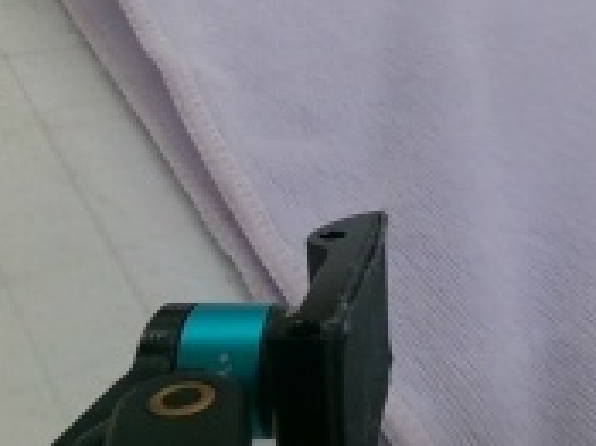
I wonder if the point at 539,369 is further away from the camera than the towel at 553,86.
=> Nope.
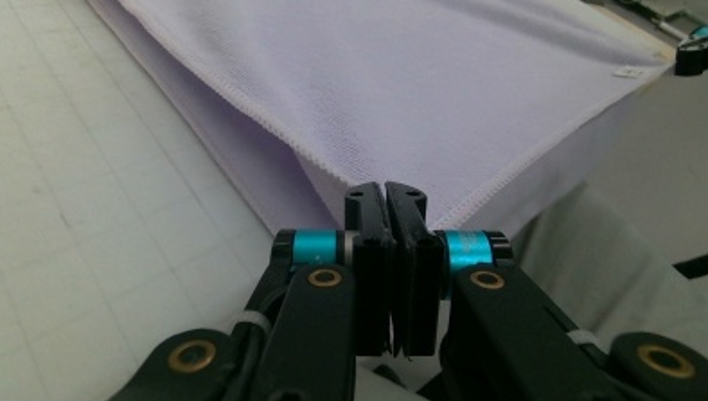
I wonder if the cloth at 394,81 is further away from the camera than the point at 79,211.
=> Yep.
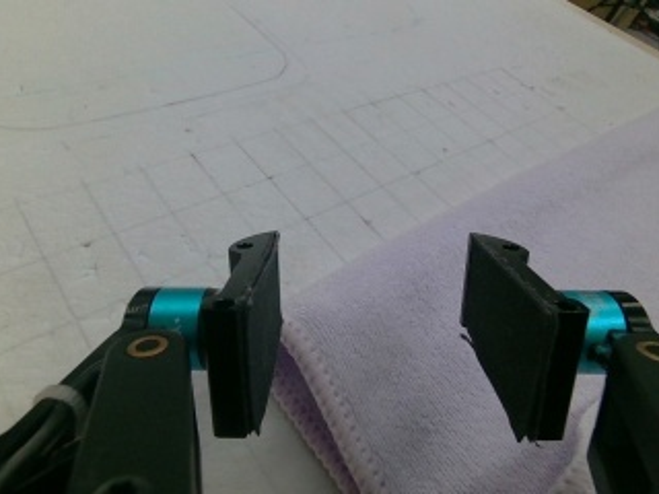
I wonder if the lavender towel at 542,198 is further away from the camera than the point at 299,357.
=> Yep.
